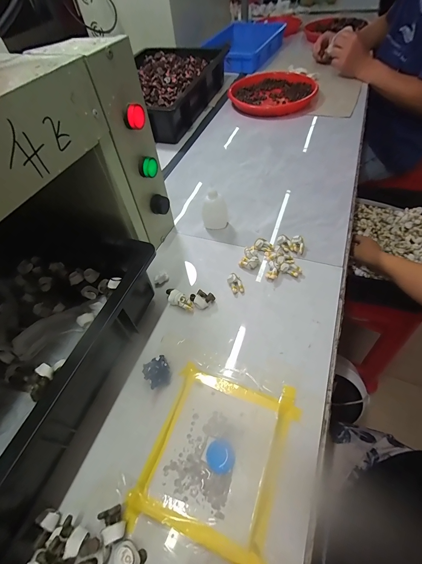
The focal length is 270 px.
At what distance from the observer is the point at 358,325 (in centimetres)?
76.1

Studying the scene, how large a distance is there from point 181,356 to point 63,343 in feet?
0.532

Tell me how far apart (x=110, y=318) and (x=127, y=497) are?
0.218 meters

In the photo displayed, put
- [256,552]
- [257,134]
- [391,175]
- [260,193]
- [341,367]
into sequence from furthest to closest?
[391,175]
[341,367]
[257,134]
[260,193]
[256,552]

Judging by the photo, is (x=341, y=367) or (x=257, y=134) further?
(x=341, y=367)

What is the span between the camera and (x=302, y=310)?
39.0 cm

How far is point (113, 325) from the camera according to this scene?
0.404m

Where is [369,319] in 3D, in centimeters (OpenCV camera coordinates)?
(43.0, 10.1, 73.2)

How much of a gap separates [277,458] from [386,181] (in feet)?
3.652

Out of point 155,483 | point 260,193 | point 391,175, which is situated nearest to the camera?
point 155,483

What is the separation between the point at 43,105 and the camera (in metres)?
0.241

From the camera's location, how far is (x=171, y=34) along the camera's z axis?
1018 mm

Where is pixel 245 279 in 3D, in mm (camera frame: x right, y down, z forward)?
(56, -4, 434)

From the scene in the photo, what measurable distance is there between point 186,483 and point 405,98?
3.648ft

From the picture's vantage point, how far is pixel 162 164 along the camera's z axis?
665 mm

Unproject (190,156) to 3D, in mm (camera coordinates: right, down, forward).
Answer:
(-48, -292, 629)

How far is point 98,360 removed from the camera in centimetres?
38.7

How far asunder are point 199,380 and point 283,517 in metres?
0.155

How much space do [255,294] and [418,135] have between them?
95.5 centimetres

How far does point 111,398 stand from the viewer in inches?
14.82

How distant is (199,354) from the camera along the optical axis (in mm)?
365

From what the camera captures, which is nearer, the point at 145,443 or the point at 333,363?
the point at 145,443

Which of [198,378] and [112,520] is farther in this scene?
[198,378]
